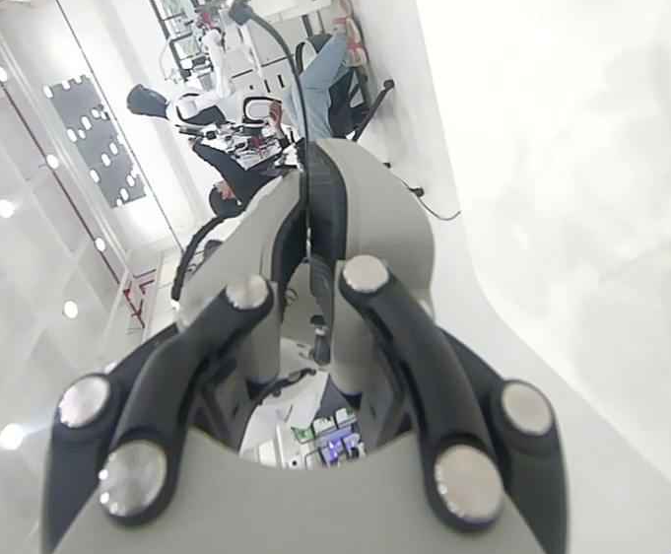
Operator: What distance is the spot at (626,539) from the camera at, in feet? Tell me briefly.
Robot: Close to 6.5 ft.
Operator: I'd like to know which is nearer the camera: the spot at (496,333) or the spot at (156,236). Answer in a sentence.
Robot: The spot at (496,333) is closer.
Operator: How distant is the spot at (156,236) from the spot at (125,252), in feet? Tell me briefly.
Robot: roughly 1.7 ft
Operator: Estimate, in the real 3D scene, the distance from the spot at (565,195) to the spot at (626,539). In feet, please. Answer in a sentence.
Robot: The distance is about 7.0 ft.
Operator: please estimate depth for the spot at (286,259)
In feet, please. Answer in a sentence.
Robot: I'd estimate 0.4 ft.
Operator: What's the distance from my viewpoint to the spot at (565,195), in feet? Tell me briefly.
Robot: Maybe 1.0 ft.
